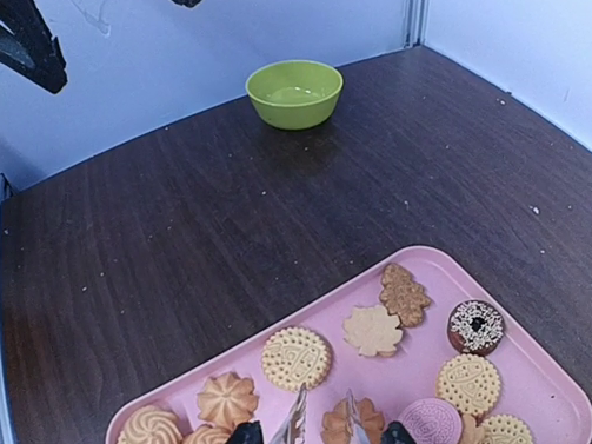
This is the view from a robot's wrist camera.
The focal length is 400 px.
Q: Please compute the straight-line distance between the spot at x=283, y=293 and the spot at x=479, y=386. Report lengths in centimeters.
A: I'd say 16.9 centimeters.
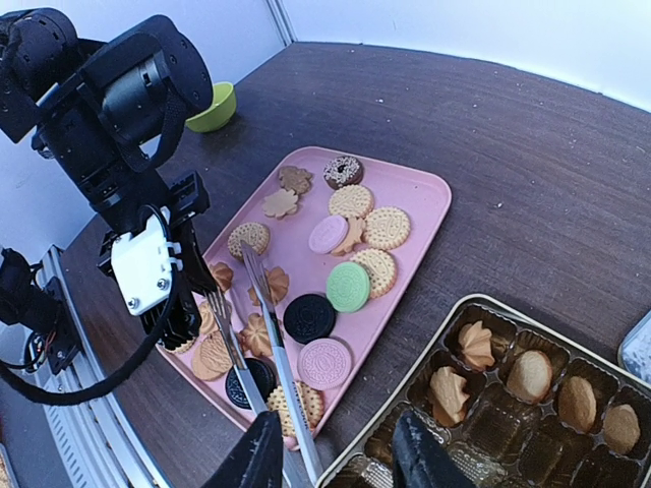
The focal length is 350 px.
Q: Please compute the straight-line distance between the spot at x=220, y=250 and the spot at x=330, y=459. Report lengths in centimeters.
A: I'd say 25.6 centimeters.
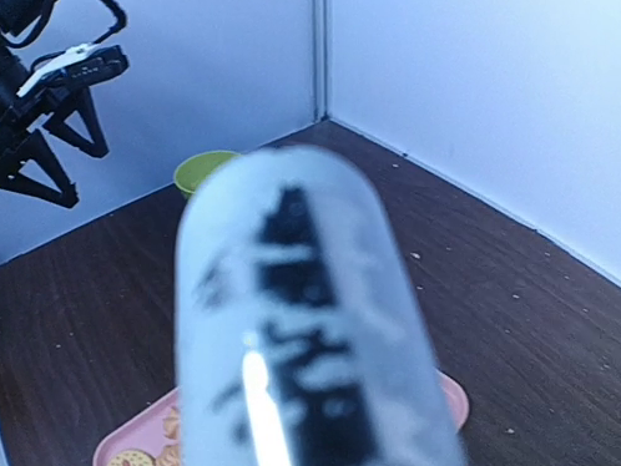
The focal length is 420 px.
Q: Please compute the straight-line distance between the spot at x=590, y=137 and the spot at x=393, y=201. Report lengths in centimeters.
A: I'd say 30.1 centimeters.
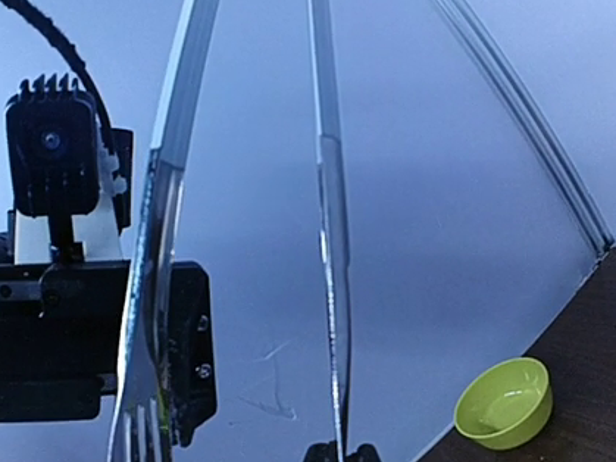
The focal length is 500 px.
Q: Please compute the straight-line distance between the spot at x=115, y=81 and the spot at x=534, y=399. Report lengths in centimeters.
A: I'd say 59.3 centimeters.
